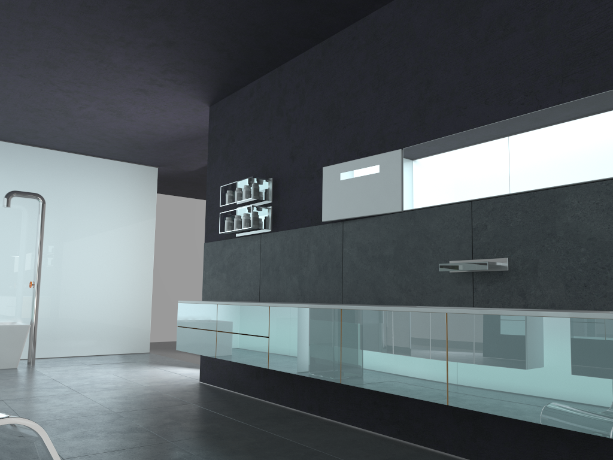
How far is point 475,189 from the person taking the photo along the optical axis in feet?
12.7

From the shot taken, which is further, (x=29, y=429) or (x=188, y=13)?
(x=188, y=13)

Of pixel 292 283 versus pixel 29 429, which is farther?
pixel 292 283

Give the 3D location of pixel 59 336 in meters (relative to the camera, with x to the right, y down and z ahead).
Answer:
(-4.46, 1.71, 9.59)

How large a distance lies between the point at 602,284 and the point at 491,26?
203 centimetres

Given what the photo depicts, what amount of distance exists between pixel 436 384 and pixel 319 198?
2634 millimetres

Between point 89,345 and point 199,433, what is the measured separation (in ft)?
20.8

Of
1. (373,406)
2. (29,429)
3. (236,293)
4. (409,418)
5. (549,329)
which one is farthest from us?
(236,293)

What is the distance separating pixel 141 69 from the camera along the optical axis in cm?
626

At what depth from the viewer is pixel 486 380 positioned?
2888mm

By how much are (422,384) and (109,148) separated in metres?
8.17

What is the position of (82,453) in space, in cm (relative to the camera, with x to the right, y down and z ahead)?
(-161, 152, 382)

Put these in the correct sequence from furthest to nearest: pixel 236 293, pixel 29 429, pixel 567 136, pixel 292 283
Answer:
pixel 236 293
pixel 292 283
pixel 567 136
pixel 29 429

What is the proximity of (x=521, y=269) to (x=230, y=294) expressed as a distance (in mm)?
3876

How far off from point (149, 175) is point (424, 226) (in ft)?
26.0

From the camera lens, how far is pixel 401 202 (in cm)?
443

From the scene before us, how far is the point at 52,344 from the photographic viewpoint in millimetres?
9513

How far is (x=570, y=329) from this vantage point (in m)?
2.56

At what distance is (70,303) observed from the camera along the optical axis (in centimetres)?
975

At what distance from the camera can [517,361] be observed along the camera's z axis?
276cm

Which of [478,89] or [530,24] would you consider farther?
[478,89]

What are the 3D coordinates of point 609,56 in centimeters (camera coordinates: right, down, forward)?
(184, -113, 324)

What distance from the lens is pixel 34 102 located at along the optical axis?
7385 mm
